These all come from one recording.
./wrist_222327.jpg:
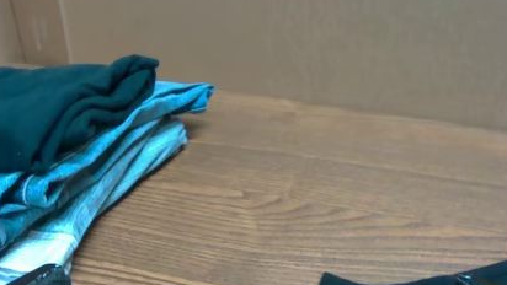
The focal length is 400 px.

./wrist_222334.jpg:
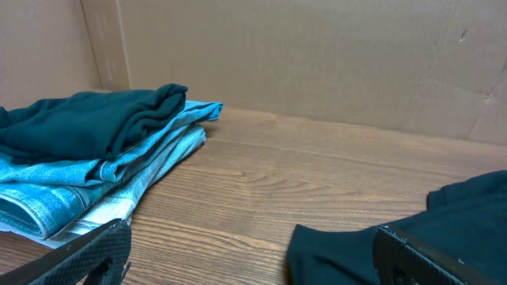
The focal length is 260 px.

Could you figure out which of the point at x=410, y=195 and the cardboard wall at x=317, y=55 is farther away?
cardboard wall at x=317, y=55
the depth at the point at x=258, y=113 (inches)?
24.3
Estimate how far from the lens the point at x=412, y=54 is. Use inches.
20.3
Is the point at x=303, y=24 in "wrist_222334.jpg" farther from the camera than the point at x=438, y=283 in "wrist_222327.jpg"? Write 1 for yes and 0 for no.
1
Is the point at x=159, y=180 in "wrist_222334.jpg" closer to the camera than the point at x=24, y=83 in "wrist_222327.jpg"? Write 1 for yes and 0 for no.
0
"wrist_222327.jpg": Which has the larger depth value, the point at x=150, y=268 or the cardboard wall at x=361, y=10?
cardboard wall at x=361, y=10
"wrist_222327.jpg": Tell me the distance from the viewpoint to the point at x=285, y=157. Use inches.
18.6
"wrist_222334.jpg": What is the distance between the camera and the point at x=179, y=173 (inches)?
15.6
